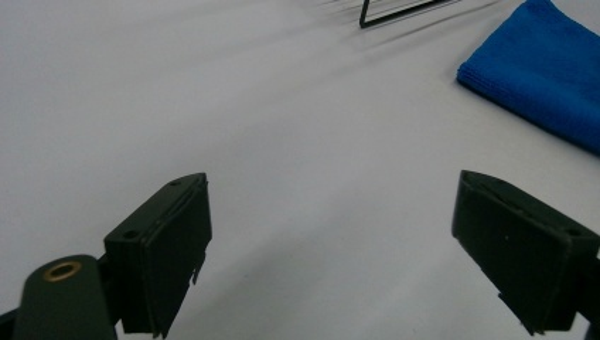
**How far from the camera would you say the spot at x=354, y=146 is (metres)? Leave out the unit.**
0.181

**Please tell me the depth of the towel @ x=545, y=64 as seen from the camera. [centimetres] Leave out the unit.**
23.7

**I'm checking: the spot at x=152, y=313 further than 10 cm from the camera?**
Nope.

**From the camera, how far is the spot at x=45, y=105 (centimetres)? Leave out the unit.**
17.7

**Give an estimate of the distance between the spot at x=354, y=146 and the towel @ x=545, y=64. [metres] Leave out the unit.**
0.181

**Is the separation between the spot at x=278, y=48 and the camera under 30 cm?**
Yep.

